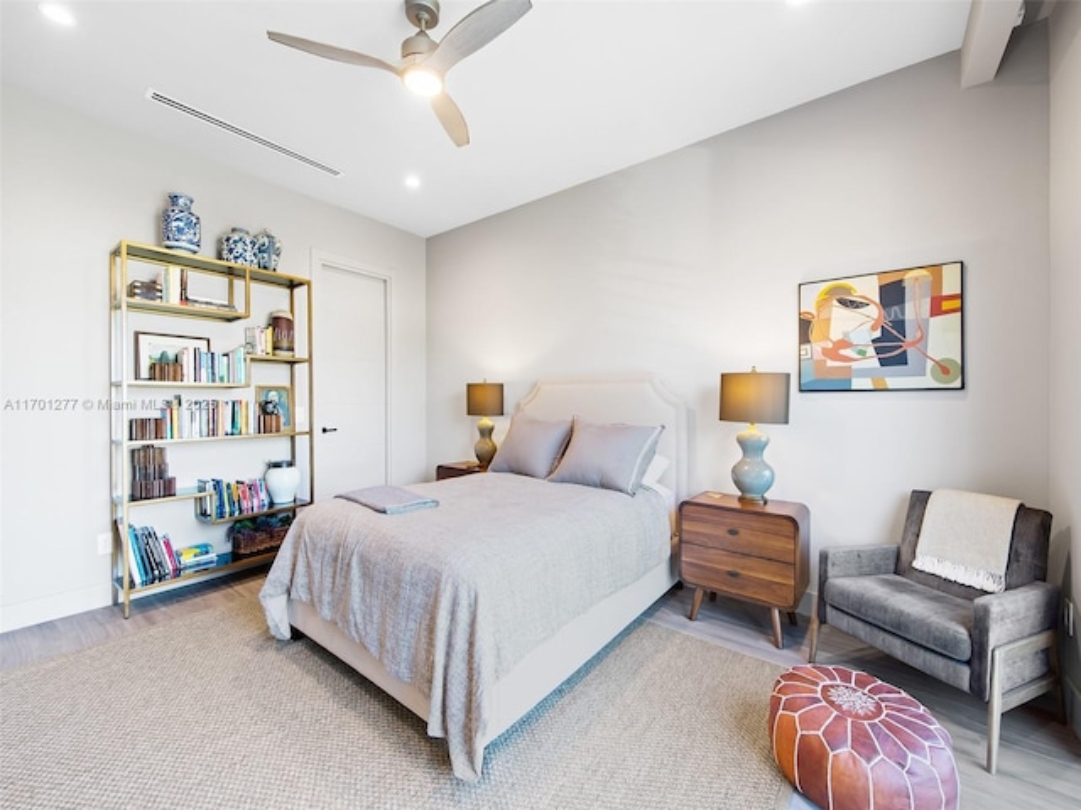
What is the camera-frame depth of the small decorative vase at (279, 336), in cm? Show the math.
Edges: (281, 310), (281, 355)
Physical size across the line of sight ~ 34.9 cm
Size in pixels = 355 - 310 = 45 px
Focal length ~ 460 px
Depth = focal length * physical size / size in pixels = 460 * 34.9 / 45 = 356.8 cm
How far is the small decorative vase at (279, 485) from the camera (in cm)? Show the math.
Edges: (282, 460), (282, 505)
Physical size across the line of sight ~ 34.6 cm
Size in pixels = 505 - 460 = 45 px
Depth = focal length * physical size / size in pixels = 460 * 34.6 / 45 = 353.7 cm
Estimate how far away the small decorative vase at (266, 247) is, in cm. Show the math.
Edges: (267, 230), (271, 271)
Physical size across the line of sight ~ 30.9 cm
Size in pixels = sqrt((271 - 267)**2 + (271 - 230)**2) = 41 px
Depth = focal length * physical size / size in pixels = 460 * 30.9 / 41 = 346.7 cm
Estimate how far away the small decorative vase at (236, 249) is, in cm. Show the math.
Edges: (216, 247), (256, 247)
Physical size across the line of sight ~ 28.6 cm
Size in pixels = 256 - 216 = 40 px
Depth = focal length * physical size / size in pixels = 460 * 28.6 / 40 = 328.9 cm
